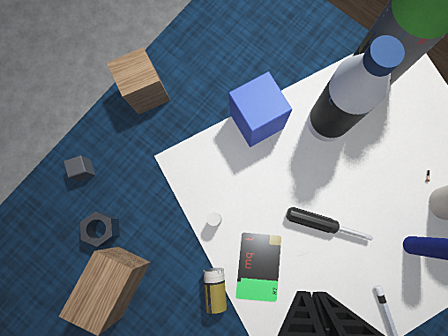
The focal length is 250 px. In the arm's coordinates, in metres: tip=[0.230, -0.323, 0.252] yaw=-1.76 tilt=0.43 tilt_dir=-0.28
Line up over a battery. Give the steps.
Battery: pixel (214, 290)
Going straight down, the gripper lands at: (262, 248)
Offset right in the image: about -0.060 m
Offset up in the image: about -0.049 m
Image right, in the arm's axes = (cos(yaw), sin(yaw)) = (cos(-1.76), sin(-1.76)) = (-0.188, -0.982)
Image up, in the arm's axes = (-sin(yaw), cos(yaw)) = (0.982, -0.188)
Move = offset right * image right + offset up * image up = -0.060 * (-0.188, -0.982) + (-0.049) * (0.982, -0.188) = (-0.037, 0.068) m
Goal = tip + move = (0.230, -0.323) + (-0.037, 0.068) = (0.193, -0.255) m
Distance to move = sqrt((-0.037)^2 + 0.068^2) = 0.077 m
Lined up already (within 0.02 m)? 0.077 >= 0.02, so no
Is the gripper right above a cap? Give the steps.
Cap: pixel (214, 219)
Going straight down, the gripper lands at: (262, 248)
Offset right in the image: about -0.063 m
Offset up in the image: about 0.037 m
Image right, in the arm's axes = (cos(yaw), sin(yaw)) = (cos(-1.76), sin(-1.76)) = (-0.188, -0.982)
Image up, in the arm's axes = (-sin(yaw), cos(yaw)) = (0.982, -0.188)
Move = offset right * image right + offset up * image up = -0.063 * (-0.188, -0.982) + 0.037 * (0.982, -0.188) = (0.048, 0.055) m
Goal = tip + move = (0.230, -0.323) + (0.048, 0.055) = (0.278, -0.268) m
Distance to move = sqrt(0.048^2 + 0.055^2) = 0.073 m
Lined up (within 0.02 m)? 0.073 >= 0.02, so no
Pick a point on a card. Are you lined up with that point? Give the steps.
Card: pixel (258, 267)
Going straight down, the gripper lands at: (262, 248)
Offset right in the image: about -0.004 m
Offset up in the image: about -0.025 m
Image right, in the arm's axes = (cos(yaw), sin(yaw)) = (cos(-1.76), sin(-1.76)) = (-0.188, -0.982)
Image up, in the arm's axes = (-sin(yaw), cos(yaw)) = (0.982, -0.188)
Move = offset right * image right + offset up * image up = -0.004 * (-0.188, -0.982) + (-0.025) * (0.982, -0.188) = (-0.024, 0.009) m
Goal = tip + move = (0.230, -0.323) + (-0.024, 0.009) = (0.206, -0.314) m
Distance to move = sqrt((-0.024)^2 + 0.009^2) = 0.026 m
Lined up (within 0.02 m)? 0.026 >= 0.02, so no
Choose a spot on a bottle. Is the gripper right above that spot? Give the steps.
Bottle: pixel (354, 89)
Going straight down, the gripper lands at: (262, 248)
Offset right in the image: about 0.076 m
Offset up in the image: about 0.164 m
Image right, in the arm's axes = (cos(yaw), sin(yaw)) = (cos(-1.76), sin(-1.76)) = (-0.188, -0.982)
Image up, in the arm's axes = (-sin(yaw), cos(yaw)) = (0.982, -0.188)
Move = offset right * image right + offset up * image up = 0.076 * (-0.188, -0.982) + 0.164 * (0.982, -0.188) = (0.147, -0.105) m
Goal = tip + move = (0.230, -0.323) + (0.147, -0.105) = (0.377, -0.428) m
Distance to move = sqrt(0.147^2 + (-0.105)^2) = 0.181 m
Lined up (within 0.02 m)? 0.181 >= 0.02, so no
